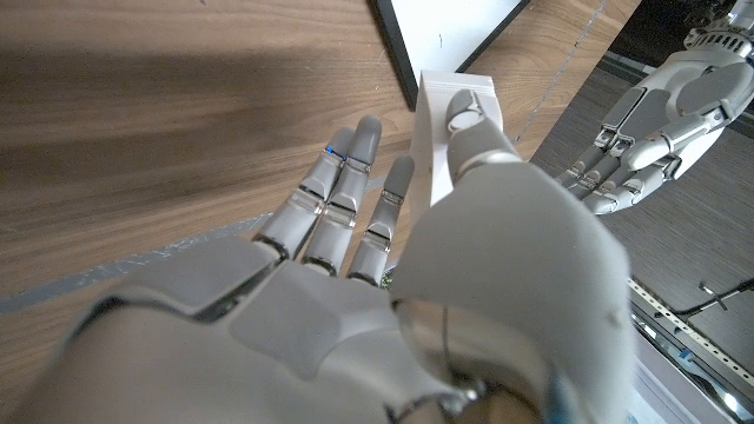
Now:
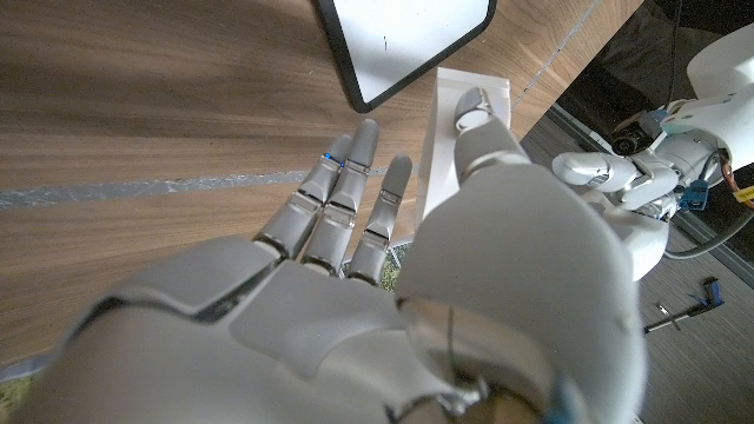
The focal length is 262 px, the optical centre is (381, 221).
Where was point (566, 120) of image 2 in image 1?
[620, 65]
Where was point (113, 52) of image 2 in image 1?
[231, 115]
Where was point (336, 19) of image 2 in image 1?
[396, 27]
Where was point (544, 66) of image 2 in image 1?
[598, 13]
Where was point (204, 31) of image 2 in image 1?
[293, 76]
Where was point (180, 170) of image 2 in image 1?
[278, 202]
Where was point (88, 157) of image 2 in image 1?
[215, 206]
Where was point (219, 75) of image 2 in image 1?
[305, 112]
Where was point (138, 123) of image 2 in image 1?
[248, 169]
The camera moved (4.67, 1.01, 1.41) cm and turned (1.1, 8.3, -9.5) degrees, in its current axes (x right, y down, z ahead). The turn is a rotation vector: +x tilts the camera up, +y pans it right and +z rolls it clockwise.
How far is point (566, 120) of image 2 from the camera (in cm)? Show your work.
Match in image 1: (620, 65)
Lens distortion: small, but non-square pixels can throw off triangulation
Depth by eye ≈ 162.0 cm
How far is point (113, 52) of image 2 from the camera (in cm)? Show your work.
Match in image 1: (231, 115)
Lens distortion: small, but non-square pixels can throw off triangulation
Depth by eye ≈ 17.6 cm
